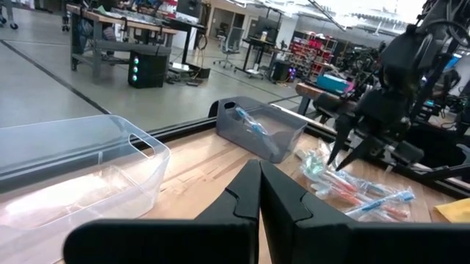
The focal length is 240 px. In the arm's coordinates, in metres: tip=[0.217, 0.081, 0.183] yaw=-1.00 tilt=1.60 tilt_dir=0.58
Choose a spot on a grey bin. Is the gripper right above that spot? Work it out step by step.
Grey bin: at (233, 128)
Where the gripper would land: below the picture
Error right in the picture ≈ 0.013 m
Error up in the picture ≈ 0.430 m
Picture right, in the arm's axes = (cos(yaw), sin(yaw)) = (cos(-1.00), sin(-1.00)) = (0.540, -0.841)
Picture up, in the arm's axes = (-sin(yaw), cos(yaw)) = (0.841, 0.540)
Move = error right × picture right + error up × picture up = 0.013 × (0.540, -0.841) + 0.430 × (0.841, 0.540) = (0.369, 0.221) m
Goal = tip + move = (0.217, 0.081) + (0.369, 0.221) = (0.586, 0.302) m
Distance to move = √(0.369² + 0.221²) = 0.430 m
Lined up (within 0.02 m)? 0.430 ≥ 0.02, so no
